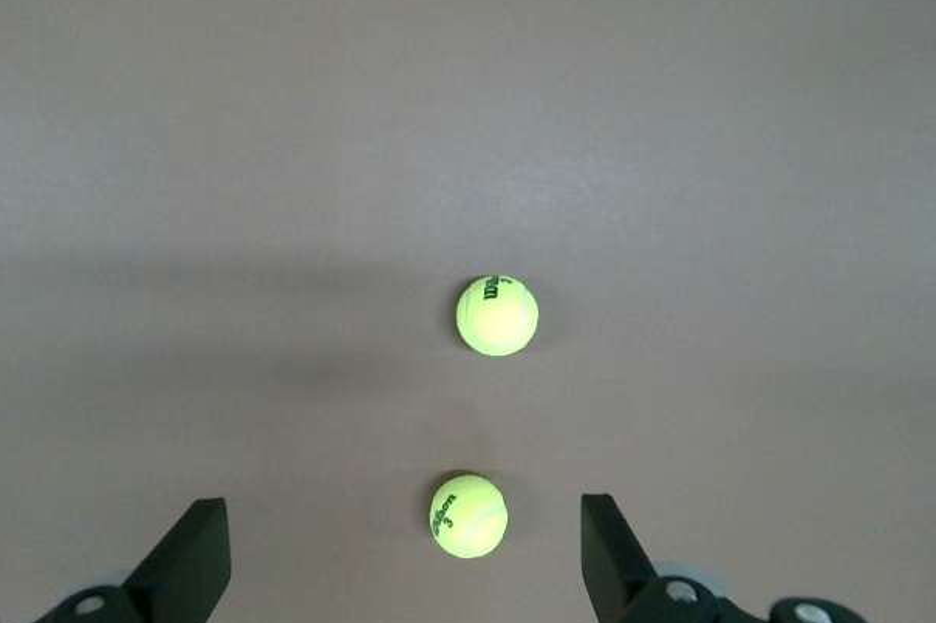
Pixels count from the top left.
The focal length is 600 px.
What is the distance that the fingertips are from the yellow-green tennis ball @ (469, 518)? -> 14.1 in
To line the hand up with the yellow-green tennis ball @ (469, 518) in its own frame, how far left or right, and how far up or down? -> right 1.4 in; down 6.6 in
